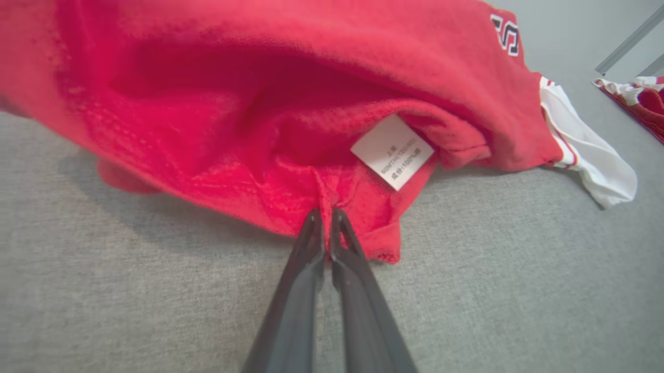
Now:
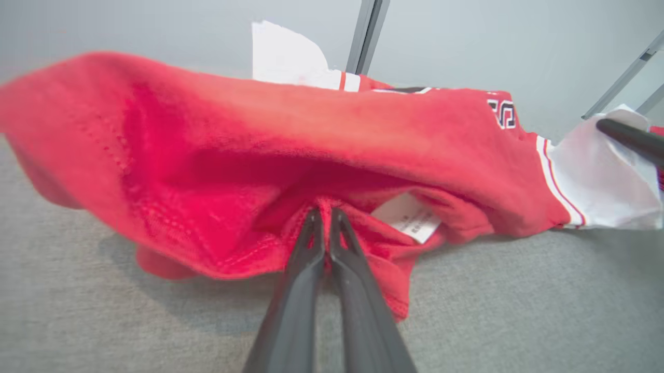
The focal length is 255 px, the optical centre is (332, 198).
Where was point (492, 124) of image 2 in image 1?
[492, 41]
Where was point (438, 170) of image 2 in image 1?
[422, 73]
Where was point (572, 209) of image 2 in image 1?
[565, 147]
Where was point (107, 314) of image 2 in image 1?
[72, 225]
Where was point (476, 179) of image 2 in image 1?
[466, 91]
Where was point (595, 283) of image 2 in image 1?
[579, 221]
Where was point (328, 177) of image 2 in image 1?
[300, 78]
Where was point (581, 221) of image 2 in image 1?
[572, 160]
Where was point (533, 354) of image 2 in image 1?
[507, 279]
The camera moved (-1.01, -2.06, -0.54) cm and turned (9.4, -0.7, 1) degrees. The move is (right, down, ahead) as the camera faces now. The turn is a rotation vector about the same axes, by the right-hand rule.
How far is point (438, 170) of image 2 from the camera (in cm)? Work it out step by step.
In image 1: (422, 73)
Lens distortion: small
Corrected for the turn = (422, 73) rotated by (-9.4, 0.7, -1) degrees = (418, 120)
Parallax in y = 120 - 170 = -50 px
Pixels from centre = 120 - 198 = -78 px
Depth = (focal length · move down - pixels from centre · move ahead) / parallax = (255 · (-2.06) - (-78) · (-0.54)) / (-50) = (-525.3 - 42.12) / (-50) = -567.42 / (-50) = 11.3 cm
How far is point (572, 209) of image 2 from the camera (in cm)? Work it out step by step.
In image 1: (565, 147)
Lens distortion: too large to triangulate
Depth by eye ≈ 20.2 cm
